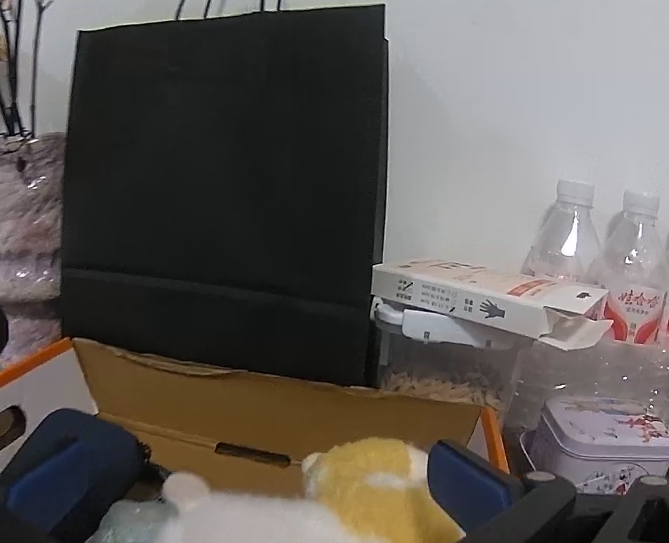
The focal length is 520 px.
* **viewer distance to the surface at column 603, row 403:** 14.6 inches
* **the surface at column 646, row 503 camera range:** 2.9 inches
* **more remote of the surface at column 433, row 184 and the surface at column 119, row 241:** the surface at column 433, row 184
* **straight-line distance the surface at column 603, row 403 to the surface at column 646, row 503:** 13.5 inches
